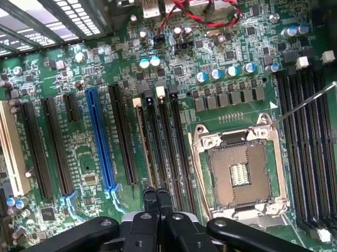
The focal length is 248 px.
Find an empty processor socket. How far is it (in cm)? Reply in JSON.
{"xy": [240, 173], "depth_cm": 22.1}
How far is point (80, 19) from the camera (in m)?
0.17
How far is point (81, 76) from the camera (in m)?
0.22
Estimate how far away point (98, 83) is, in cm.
22.0
